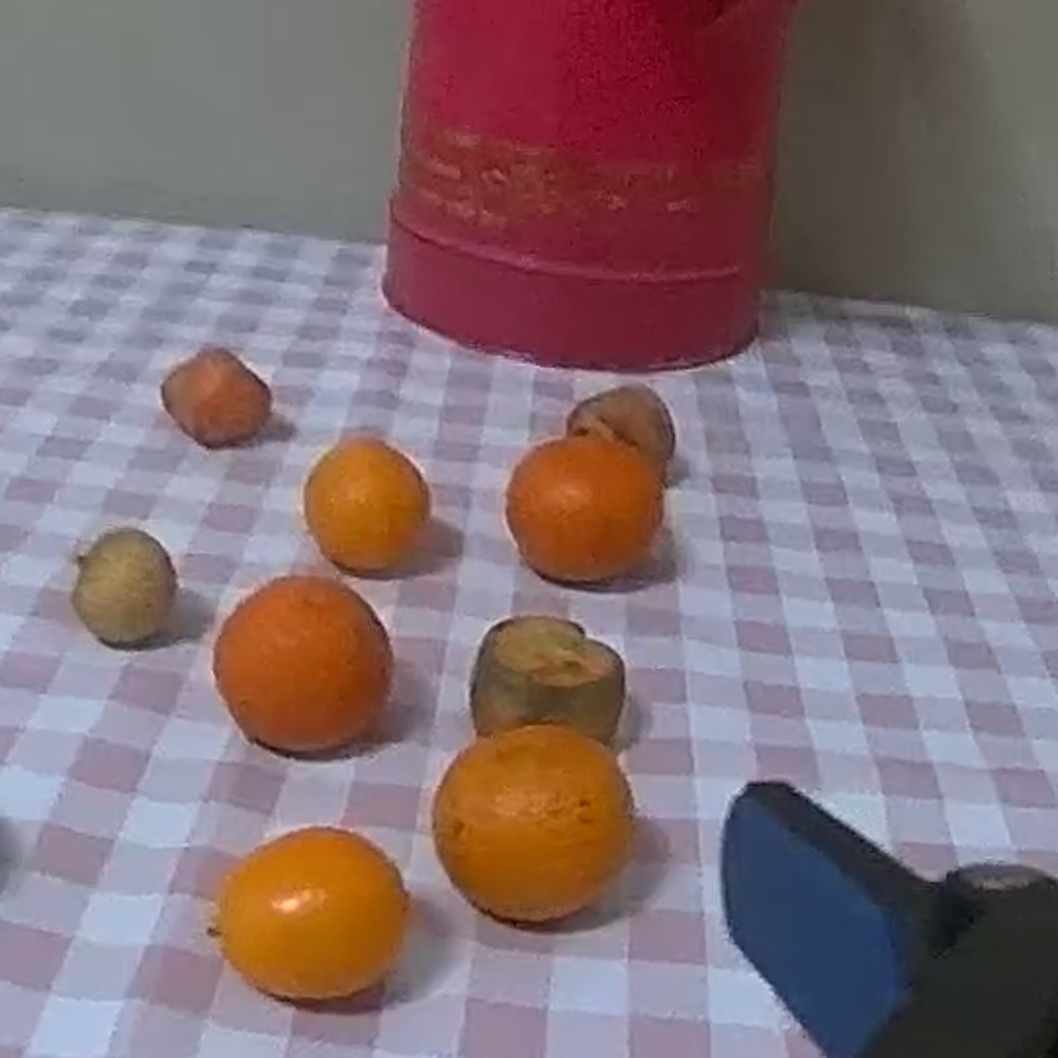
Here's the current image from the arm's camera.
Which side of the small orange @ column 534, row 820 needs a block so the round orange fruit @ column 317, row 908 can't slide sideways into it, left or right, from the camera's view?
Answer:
Left.
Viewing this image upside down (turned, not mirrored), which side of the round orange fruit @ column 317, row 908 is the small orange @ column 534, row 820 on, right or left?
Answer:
Left.
